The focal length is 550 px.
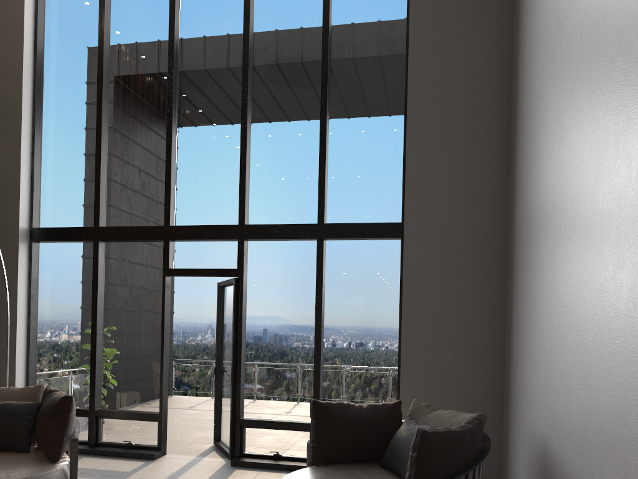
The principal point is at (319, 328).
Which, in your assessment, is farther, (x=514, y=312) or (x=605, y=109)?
(x=514, y=312)

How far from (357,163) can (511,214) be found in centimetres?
166

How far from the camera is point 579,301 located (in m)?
2.54

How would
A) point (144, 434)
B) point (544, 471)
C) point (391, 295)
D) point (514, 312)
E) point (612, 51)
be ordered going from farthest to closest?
point (144, 434)
point (391, 295)
point (514, 312)
point (544, 471)
point (612, 51)

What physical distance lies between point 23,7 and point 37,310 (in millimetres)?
3394

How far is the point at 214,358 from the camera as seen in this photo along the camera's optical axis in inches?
954

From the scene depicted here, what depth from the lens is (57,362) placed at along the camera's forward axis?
633cm

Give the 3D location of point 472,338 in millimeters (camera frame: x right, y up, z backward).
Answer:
(1444, -100, -5128)

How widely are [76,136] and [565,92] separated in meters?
5.40

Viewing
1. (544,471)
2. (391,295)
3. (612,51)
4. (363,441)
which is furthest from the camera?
(391,295)

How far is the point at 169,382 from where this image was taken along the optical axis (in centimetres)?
1099

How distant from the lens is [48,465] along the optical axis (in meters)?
4.02

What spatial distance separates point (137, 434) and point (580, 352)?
4946 millimetres

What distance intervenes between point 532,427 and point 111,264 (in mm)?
4763

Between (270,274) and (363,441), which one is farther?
(270,274)

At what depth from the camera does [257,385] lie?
5833 millimetres

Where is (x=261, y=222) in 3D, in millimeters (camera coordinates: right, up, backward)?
(-616, 1133, -5832)

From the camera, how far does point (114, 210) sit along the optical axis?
6182 mm

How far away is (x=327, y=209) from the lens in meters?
5.69

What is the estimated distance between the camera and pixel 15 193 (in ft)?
20.1

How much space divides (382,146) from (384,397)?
8.39 ft

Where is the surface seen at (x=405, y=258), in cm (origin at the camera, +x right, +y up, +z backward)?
(83, 67, -526)
